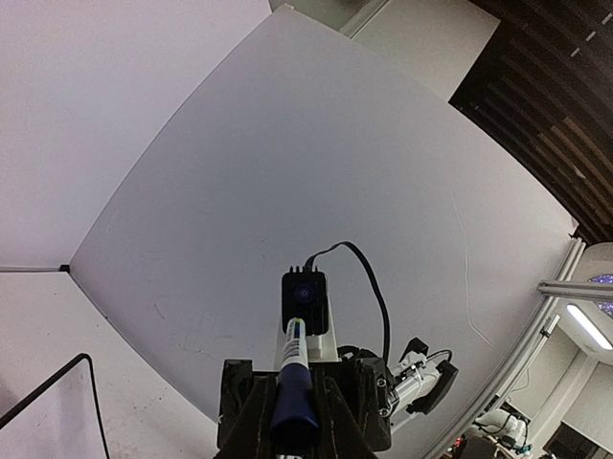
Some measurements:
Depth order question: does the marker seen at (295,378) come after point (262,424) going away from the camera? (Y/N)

Y

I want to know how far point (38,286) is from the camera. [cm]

Roughly 57.5 cm from the viewpoint.

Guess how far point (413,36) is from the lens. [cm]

About 135.2 cm.

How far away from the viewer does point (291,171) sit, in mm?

Point (291,171) sits about 744 mm away.

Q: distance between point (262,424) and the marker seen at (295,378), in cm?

They're about 2.4 cm apart.

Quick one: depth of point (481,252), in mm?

Depth: 680 mm.

